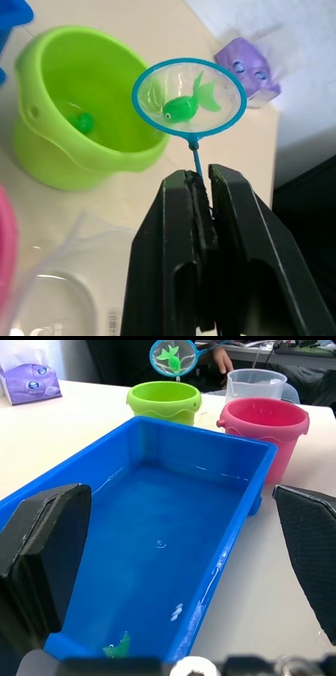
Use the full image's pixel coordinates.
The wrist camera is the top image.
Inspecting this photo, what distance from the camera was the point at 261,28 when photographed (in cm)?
59.9

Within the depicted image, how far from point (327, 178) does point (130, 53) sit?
0.750 meters

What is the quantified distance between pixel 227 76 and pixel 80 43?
114 millimetres

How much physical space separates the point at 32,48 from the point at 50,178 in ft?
0.323

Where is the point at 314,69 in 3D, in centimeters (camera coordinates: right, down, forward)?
(34.5, -23.1, 62.3)

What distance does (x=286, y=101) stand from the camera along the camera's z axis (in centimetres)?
69.4

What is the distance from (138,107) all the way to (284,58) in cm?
58.1

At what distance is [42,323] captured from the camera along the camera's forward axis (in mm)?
193

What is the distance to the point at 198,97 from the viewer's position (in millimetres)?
178

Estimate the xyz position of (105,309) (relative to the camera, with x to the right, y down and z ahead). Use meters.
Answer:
(-0.050, 0.113, 0.220)

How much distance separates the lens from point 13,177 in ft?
0.731

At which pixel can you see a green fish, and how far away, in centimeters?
(184,108), 17.3 centimeters

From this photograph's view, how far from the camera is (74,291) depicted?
0.701ft

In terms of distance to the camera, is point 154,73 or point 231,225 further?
point 154,73

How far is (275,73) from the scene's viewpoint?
0.647 m

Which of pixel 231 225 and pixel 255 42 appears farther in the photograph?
pixel 255 42

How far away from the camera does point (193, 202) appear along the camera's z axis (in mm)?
73

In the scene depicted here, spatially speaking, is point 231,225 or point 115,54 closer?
point 231,225
